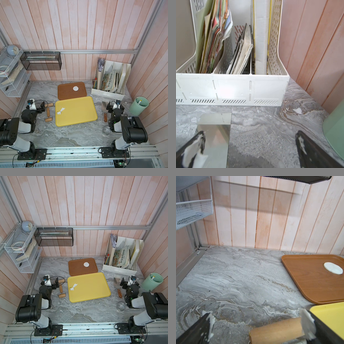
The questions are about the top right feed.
| TCP lateral offset to the metal scraper located at [215, 131] | 7.9 cm left. |
| the metal scraper located at [215, 131] forward separation from fingertips along the approach axis | 7.7 cm. |
